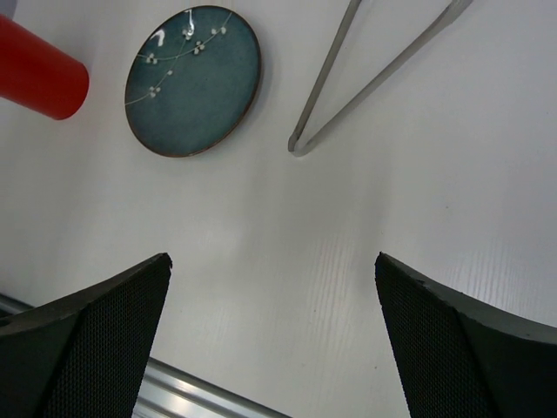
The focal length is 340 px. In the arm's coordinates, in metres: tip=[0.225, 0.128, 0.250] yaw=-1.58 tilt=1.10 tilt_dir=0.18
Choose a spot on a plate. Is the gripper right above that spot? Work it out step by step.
Plate: pixel (194, 77)
Going straight down, the gripper lands at: (347, 271)
Gap right in the picture ≈ -0.195 m
Gap up in the picture ≈ 0.261 m
Picture right, in the arm's axes = (cos(yaw), sin(yaw)) = (cos(-1.58), sin(-1.58)) = (-0.009, -1.000)
Picture up, in the arm's axes = (-sin(yaw), cos(yaw)) = (1.000, -0.009)
Move = gap right × picture right + gap up × picture up = -0.195 × (-0.009, -1.000) + 0.261 × (1.000, -0.009) = (0.263, 0.193) m
New position = tip + move = (0.225, 0.128) + (0.263, 0.193) = (0.488, 0.321) m
Length of the move = √(0.263² + 0.193²) = 0.326 m
Lined up (within 0.02 m)? 0.326 ≥ 0.02, so no
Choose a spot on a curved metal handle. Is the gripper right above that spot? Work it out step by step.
Curved metal handle: pixel (453, 12)
Going straight down, the gripper lands at: (347, 271)
Gap right in the picture ≈ 0.126 m
Gap up in the picture ≈ 0.273 m
Picture right, in the arm's axes = (cos(yaw), sin(yaw)) = (cos(-1.58), sin(-1.58)) = (-0.009, -1.000)
Picture up, in the arm's axes = (-sin(yaw), cos(yaw)) = (1.000, -0.009)
Move = gap right × picture right + gap up × picture up = 0.126 × (-0.009, -1.000) + 0.273 × (1.000, -0.009) = (0.272, -0.128) m
New position = tip + move = (0.225, 0.128) + (0.272, -0.128) = (0.497, 0.000) m
Length of the move = √(0.272² + (-0.128)²) = 0.301 m
Lined up (within 0.02 m)? 0.301 ≥ 0.02, so no
